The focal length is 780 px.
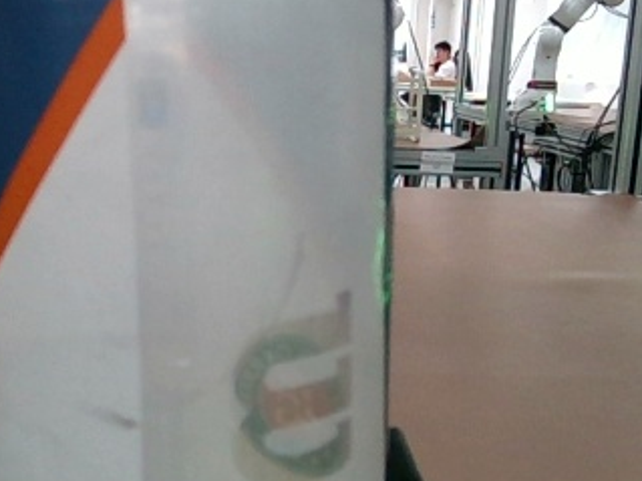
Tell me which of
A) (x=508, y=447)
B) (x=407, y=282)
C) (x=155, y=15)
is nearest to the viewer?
(x=155, y=15)

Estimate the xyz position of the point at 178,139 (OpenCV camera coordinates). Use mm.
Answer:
(-16, -11, 87)

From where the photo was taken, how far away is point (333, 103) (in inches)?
3.76

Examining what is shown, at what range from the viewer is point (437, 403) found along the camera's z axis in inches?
18.31

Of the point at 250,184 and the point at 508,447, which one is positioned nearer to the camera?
the point at 250,184

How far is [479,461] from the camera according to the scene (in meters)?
0.402

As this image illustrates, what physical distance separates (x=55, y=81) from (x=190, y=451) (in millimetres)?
48

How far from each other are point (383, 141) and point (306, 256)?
21 millimetres

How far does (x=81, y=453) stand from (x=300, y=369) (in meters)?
0.030

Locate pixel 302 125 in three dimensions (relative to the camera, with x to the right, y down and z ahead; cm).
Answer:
(-0.2, -1.4, 9.3)

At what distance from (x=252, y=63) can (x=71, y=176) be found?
2.5cm

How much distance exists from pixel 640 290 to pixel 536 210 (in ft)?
1.312

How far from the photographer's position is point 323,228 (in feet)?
0.324

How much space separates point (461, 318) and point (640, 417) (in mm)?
175

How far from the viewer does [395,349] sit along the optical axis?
54.5 cm

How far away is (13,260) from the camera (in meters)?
0.092

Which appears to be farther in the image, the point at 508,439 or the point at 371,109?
the point at 508,439

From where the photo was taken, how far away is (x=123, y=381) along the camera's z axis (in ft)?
0.310

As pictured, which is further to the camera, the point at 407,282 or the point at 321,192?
the point at 407,282

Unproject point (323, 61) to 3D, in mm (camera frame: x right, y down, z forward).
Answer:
(0, -21, 93)

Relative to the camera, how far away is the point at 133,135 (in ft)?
0.284

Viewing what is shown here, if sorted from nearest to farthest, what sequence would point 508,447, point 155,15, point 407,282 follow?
point 155,15
point 508,447
point 407,282

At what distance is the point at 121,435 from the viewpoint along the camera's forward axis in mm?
96
